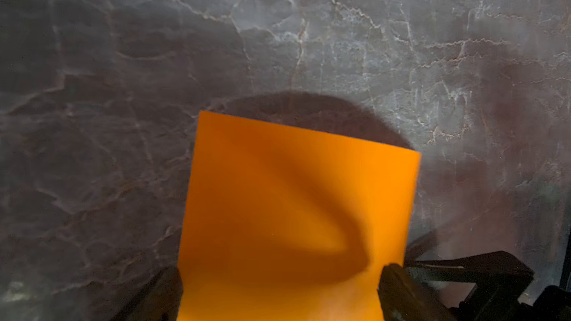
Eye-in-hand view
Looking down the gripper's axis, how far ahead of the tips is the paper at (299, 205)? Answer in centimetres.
2.6
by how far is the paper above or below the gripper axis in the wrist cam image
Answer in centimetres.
up by 1.0
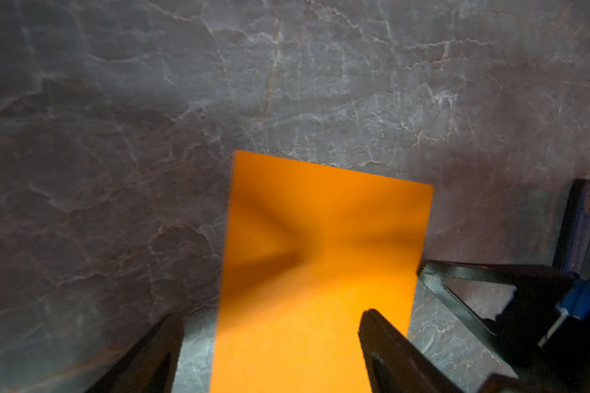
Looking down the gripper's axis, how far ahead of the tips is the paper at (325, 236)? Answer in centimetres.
3.9
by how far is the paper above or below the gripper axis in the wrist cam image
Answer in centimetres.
up by 1.3
